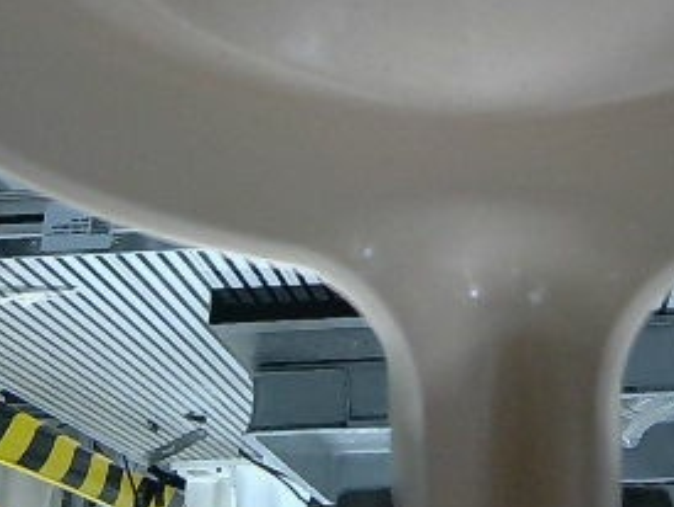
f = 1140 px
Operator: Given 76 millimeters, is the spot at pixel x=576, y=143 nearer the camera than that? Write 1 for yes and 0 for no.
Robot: 0
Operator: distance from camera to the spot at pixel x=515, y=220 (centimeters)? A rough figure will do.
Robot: 16 centimeters, roughly.
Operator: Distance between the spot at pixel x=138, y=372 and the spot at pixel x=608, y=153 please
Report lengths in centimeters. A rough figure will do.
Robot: 136 centimeters
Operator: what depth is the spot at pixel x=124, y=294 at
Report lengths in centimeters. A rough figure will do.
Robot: Maybe 120 centimeters.
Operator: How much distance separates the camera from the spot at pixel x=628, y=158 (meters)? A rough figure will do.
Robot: The spot at pixel x=628, y=158 sits about 0.17 meters away.
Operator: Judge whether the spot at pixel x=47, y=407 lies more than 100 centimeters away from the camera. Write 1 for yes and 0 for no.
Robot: 1
